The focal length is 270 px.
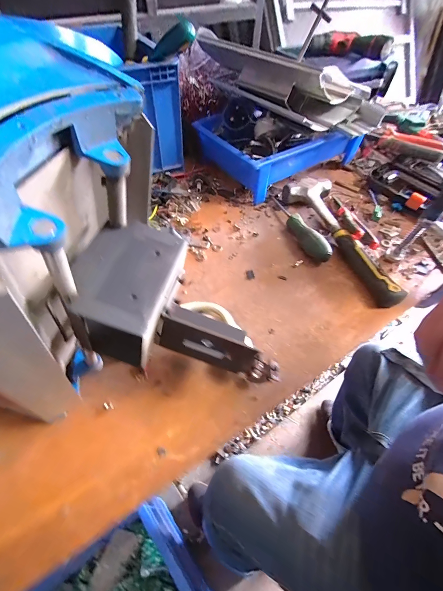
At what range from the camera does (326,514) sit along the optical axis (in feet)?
1.194

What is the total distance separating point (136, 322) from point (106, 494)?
19.0 centimetres

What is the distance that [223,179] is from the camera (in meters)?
0.593

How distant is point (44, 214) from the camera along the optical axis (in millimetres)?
151

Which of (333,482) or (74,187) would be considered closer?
(74,187)

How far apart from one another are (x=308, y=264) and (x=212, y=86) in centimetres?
45.1

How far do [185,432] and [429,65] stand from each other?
8.912ft

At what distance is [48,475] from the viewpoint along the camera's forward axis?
0.827 ft

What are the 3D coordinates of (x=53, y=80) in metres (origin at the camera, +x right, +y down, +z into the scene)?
(-0.112, -0.142, 0.188)

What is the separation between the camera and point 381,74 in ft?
2.741

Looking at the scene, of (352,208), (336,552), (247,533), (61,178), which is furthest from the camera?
(352,208)

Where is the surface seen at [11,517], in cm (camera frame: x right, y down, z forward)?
(-19.6, 20.7, 23.1)

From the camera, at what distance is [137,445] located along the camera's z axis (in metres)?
0.279

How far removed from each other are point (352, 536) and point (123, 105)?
534 millimetres

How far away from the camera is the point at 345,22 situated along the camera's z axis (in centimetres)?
151.0

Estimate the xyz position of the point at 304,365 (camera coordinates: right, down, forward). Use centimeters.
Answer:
(10.9, 9.4, 35.6)

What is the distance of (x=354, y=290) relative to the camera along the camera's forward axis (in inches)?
16.90

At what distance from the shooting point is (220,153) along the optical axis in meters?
0.554

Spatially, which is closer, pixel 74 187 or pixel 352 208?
pixel 74 187

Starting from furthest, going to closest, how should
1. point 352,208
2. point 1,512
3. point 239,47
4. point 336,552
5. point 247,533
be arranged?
point 352,208 → point 239,47 → point 247,533 → point 336,552 → point 1,512

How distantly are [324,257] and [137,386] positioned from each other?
0.345 m

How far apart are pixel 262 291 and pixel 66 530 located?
0.359 m

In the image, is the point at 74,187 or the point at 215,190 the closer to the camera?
the point at 74,187
